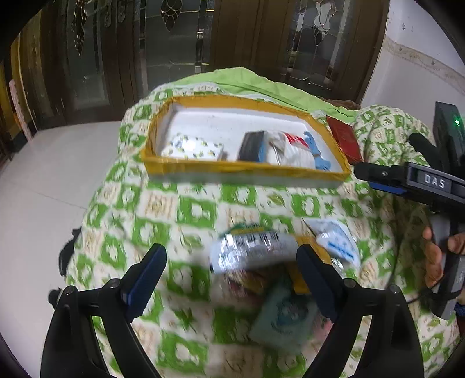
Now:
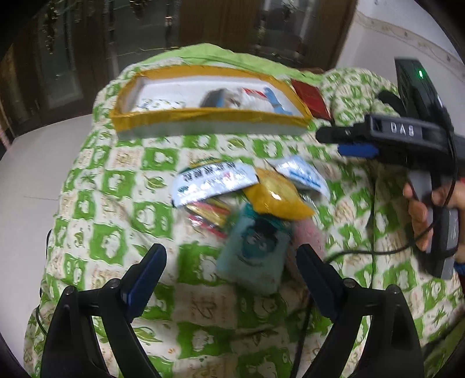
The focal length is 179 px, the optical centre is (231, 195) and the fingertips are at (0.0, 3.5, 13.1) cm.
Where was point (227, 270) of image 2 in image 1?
[260, 336]
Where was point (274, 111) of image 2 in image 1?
[315, 166]
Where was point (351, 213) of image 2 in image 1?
[374, 275]
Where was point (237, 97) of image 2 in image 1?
[277, 142]
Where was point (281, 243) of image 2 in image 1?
[311, 313]
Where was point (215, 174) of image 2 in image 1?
[258, 246]
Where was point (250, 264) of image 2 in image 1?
[281, 331]
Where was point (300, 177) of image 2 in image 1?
[337, 248]
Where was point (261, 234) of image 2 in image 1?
[294, 305]
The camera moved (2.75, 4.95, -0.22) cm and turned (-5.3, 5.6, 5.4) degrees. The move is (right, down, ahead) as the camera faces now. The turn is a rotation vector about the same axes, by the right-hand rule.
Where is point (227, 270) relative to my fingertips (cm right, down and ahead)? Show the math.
Same point in image 1: (260, 336)
Lens distortion: too large to triangulate
Depth by eye ≈ 13.3 cm
Right of the camera ≈ -0.4 cm
Down from the camera ≈ 5.9 cm
From the fingertips = (right, down, depth) − fingertips = (-0.4, 5.9, 13.3) − (0.0, 3.5, 13.1) = (-0.4, 2.4, 0.2) cm
Would closing now pinch that exact spot? no
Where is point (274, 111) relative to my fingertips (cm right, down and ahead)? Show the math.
Same point in image 1: (315, 166)
Lens distortion: too large to triangulate
Depth by eye ≈ 25.3 cm
Right of the camera ≈ 6.8 cm
Down from the camera ≈ -13.2 cm
From the fingertips = (right, down, depth) − fingertips = (6.8, -13.2, 25.3) − (0.0, 3.5, 13.1) = (6.8, -16.7, 12.2) cm
Would closing now pinch that exact spot? no
